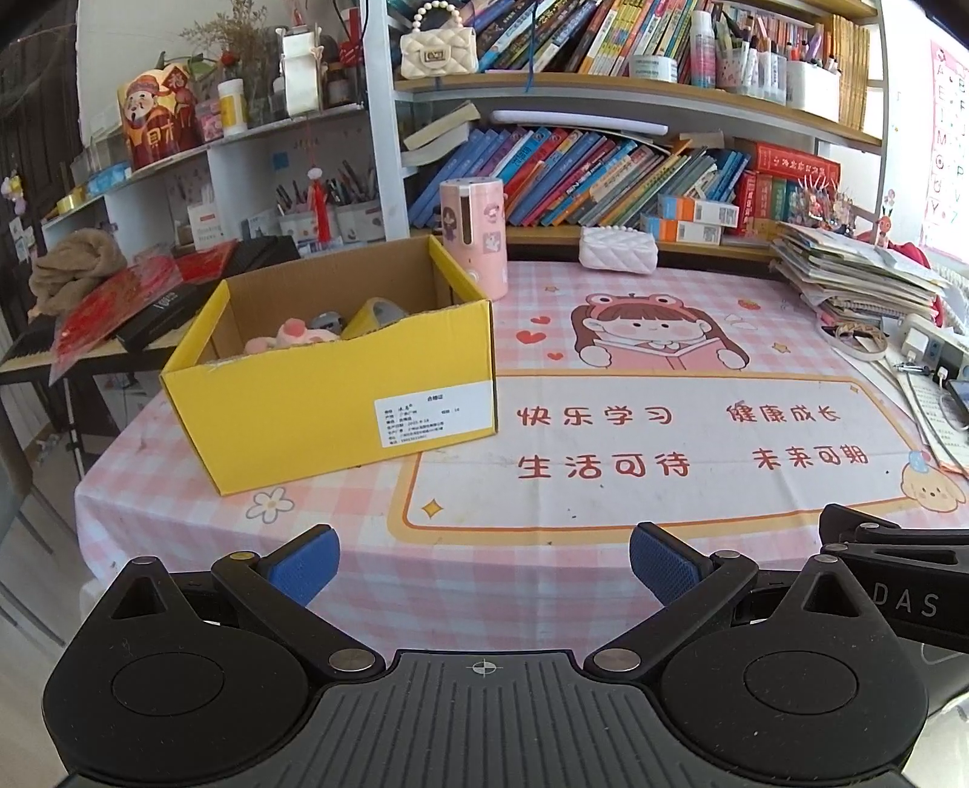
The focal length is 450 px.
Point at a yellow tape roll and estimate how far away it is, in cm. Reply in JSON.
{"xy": [373, 316], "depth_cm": 36.8}
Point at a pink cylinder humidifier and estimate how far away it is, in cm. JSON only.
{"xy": [474, 240], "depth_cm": 53.0}
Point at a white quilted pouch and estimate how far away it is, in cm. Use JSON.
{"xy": [618, 254], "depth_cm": 63.8}
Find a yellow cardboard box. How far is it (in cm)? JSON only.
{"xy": [340, 394], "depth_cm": 30.1}
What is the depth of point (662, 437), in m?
0.35
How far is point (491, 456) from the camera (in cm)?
34.6
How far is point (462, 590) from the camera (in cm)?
28.4
